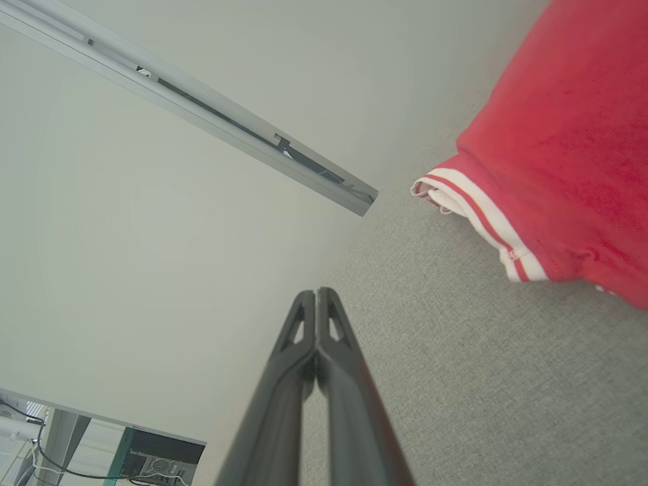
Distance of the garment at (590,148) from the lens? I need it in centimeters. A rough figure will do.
18 cm
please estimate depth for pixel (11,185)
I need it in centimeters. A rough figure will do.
68 cm
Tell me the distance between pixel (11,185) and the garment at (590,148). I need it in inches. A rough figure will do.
38 in
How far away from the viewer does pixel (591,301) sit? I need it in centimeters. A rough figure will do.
17 cm
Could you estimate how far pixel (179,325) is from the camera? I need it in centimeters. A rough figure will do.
85 cm
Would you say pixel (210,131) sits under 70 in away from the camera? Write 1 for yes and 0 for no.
1
